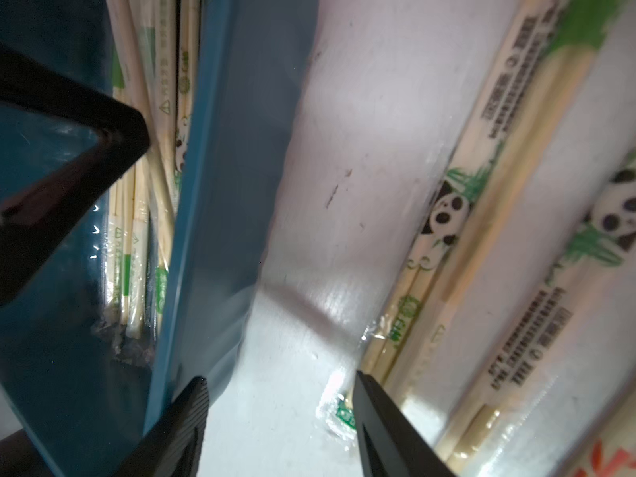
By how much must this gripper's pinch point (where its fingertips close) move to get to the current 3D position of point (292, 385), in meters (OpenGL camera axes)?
(-0.003, -0.019, -0.040)

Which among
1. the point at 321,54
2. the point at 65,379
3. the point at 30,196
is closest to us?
the point at 30,196

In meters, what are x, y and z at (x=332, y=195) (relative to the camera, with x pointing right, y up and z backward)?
(0.005, 0.017, -0.114)

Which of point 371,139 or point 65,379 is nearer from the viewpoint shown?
point 371,139

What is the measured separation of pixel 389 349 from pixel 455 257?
41mm

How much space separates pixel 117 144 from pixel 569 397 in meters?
0.181

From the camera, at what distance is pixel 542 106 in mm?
87

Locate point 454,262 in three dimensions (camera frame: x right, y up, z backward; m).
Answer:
(0.046, -0.008, -0.099)

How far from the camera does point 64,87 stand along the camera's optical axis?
8.0 cm

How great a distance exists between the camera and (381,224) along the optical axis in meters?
0.108

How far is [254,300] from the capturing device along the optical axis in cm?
13.6

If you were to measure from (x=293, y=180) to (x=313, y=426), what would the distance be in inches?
4.38

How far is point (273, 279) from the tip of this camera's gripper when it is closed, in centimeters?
5.0

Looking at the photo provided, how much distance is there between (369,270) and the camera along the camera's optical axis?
11.2 cm

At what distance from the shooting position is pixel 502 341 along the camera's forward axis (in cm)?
9.9

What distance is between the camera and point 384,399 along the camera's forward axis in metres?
0.082

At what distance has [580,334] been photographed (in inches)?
3.61

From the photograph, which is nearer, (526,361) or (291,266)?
(526,361)

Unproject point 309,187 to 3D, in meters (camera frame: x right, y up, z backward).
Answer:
(-0.005, 0.021, -0.118)

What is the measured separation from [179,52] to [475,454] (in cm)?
20.7

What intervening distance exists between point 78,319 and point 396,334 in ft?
0.629

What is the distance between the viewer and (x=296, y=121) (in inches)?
4.55

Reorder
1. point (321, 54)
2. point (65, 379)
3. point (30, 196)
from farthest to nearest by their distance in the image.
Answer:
point (65, 379), point (321, 54), point (30, 196)

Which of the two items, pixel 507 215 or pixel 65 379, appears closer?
pixel 507 215

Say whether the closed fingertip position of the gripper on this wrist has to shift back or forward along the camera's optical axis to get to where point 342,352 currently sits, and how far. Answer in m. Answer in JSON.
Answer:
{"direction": "forward", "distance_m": 0.026}

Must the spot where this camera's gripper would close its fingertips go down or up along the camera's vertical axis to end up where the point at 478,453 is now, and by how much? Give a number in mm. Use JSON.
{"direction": "down", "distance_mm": 23}

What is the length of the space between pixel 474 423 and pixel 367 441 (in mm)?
44
